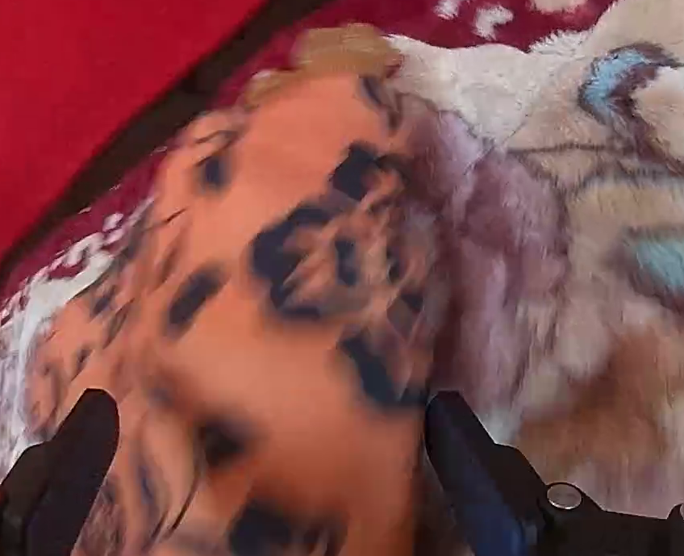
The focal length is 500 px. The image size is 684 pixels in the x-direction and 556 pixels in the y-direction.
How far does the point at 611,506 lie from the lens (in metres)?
0.10

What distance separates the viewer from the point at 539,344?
0.399 ft

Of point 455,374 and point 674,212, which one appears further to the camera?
point 455,374

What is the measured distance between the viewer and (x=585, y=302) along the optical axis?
0.12 meters

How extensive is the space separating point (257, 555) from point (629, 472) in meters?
0.09

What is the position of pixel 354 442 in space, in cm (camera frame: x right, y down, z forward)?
(0.3, 3.2, 9.2)

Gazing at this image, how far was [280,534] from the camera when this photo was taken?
0.280 feet

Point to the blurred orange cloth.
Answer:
(281, 257)

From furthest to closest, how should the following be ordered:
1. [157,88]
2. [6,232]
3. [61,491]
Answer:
1. [6,232]
2. [157,88]
3. [61,491]

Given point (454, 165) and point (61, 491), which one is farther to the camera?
point (454, 165)

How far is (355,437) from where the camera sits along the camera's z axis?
3.64 inches

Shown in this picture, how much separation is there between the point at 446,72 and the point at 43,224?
0.50m

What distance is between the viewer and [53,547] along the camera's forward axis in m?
0.06

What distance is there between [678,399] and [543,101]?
9.7 centimetres

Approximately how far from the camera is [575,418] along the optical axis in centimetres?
10.9

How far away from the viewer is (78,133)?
1.285ft

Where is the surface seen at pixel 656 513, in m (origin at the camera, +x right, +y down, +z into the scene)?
(0.075, 0.054, 0.087)

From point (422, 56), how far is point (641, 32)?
89 millimetres
